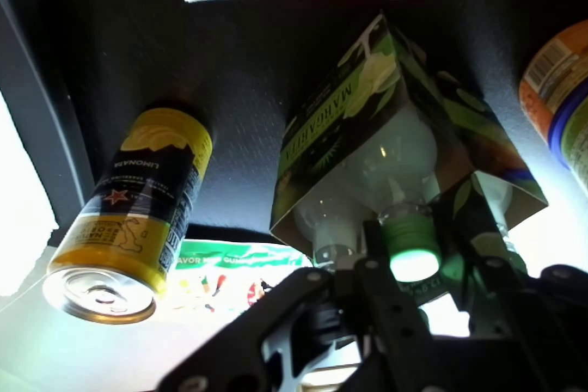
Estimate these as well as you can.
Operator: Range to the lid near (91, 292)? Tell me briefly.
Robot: 204 mm or so.
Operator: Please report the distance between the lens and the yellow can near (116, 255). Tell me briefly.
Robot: Looks like 198 mm.
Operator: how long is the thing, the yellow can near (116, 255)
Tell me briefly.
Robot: Probably 144 mm.
